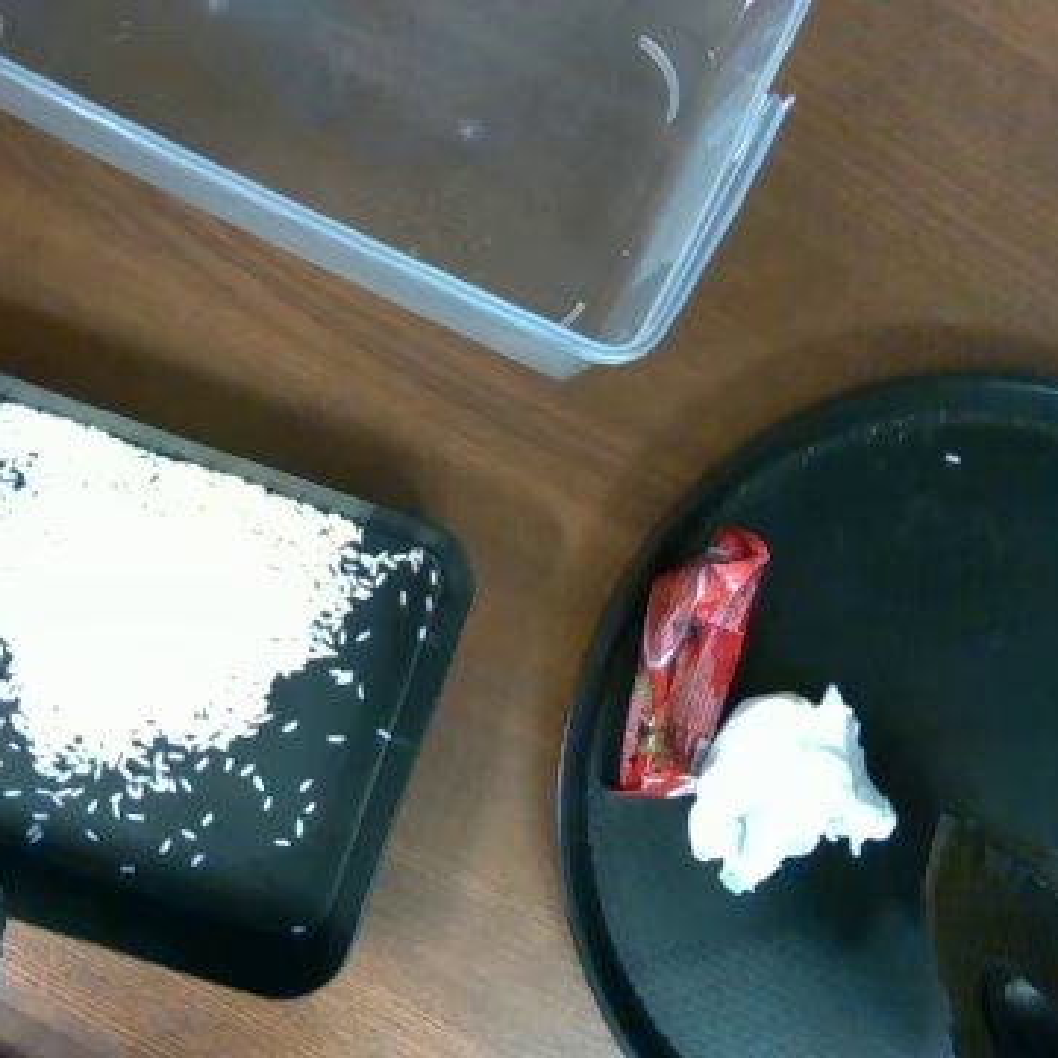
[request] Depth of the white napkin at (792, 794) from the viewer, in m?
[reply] 0.372 meters
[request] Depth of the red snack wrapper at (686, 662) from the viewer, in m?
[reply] 0.374 meters
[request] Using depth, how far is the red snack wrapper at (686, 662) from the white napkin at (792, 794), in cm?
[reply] 6.6 centimeters
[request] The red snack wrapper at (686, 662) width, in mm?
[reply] 36 millimeters
